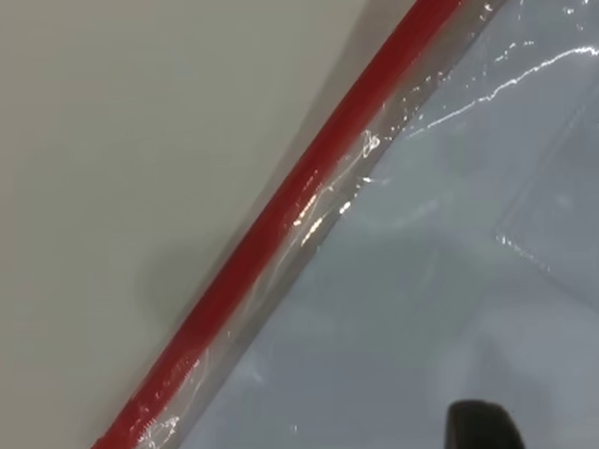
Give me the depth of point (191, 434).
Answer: 270 mm
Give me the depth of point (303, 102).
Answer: 278 mm
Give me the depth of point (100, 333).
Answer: 274 mm
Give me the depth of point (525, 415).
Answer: 267 mm
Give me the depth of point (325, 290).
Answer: 269 mm
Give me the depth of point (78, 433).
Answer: 273 mm
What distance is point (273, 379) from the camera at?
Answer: 268 mm
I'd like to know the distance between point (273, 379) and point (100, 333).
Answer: 54 mm
